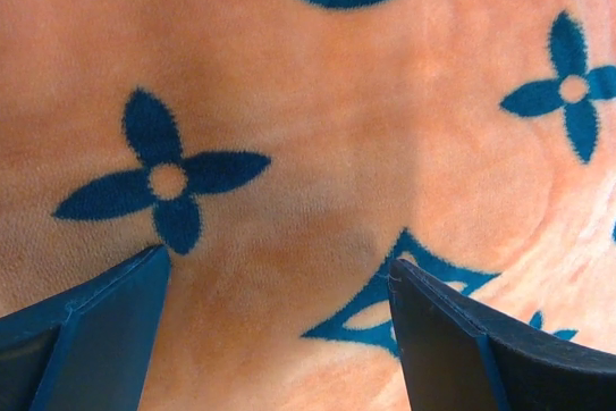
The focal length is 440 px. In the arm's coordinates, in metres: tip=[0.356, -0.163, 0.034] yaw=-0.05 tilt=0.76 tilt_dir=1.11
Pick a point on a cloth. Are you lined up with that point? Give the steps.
Cloth: pixel (300, 109)
Going straight down, the gripper lands at: (275, 262)
Gap right in the image ≈ 0.006 m
Gap up in the image ≈ 0.050 m
Image right, in the arm's axes = (cos(yaw), sin(yaw)) = (cos(-0.05), sin(-0.05)) = (0.999, -0.050)
Image up, in the arm's axes = (-sin(yaw), cos(yaw)) = (0.050, 0.999)
Move = gap right * image right + gap up * image up = 0.006 * (0.999, -0.050) + 0.050 * (0.050, 0.999) = (0.008, 0.050) m
Goal = tip + move = (0.356, -0.163) + (0.008, 0.050) = (0.364, -0.113) m
Length of the move = sqrt(0.008^2 + 0.050^2) = 0.051 m
Lined up (within 0.02 m)? 0.051 >= 0.02, so no
